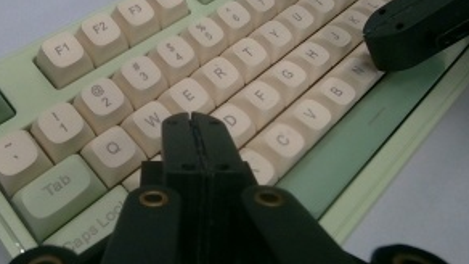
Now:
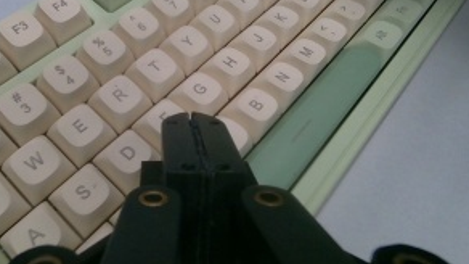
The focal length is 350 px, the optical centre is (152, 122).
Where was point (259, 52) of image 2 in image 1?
[337, 48]
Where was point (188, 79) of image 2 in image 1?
[276, 65]
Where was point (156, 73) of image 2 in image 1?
[249, 58]
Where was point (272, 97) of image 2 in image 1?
[350, 86]
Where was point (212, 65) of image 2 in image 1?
[297, 55]
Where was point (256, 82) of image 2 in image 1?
[334, 73]
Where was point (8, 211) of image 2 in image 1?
[133, 158]
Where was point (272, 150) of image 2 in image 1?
[351, 130]
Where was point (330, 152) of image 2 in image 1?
[400, 137]
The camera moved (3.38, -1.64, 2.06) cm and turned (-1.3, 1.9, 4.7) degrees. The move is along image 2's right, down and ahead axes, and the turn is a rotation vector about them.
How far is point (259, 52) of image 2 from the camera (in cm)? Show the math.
Match in image 1: (337, 48)
Lens distortion: small
Corrected for the turn = (337, 48) rotated by (1.3, -1.9, -4.7) degrees = (316, 27)
Shift in x = 316 - 259 = 57 px
Pixels from centre = 316 - 152 = 164 px
Depth = (focal length × move right - pixels from centre × move ahead) / shift = (350 × 3.38 - 164 × 2.06) / 57 = (1183 - 337.84) / 57 = 845.16 / 57 = 14.8 cm
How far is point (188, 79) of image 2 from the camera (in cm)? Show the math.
Match in image 1: (276, 65)
Lens distortion: small
Corrected for the turn = (276, 65) rotated by (1.3, -1.9, -4.7) degrees = (258, 48)
Shift in x = 258 - 188 = 70 px
Pixels from centre = 258 - 152 = 106 px
Depth = (focal length × move right - pixels from centre × move ahead) / shift = (350 × 3.38 - 106 × 2.06) / 70 = (1183 - 218.36) / 70 = 964.64 / 70 = 13.8 cm
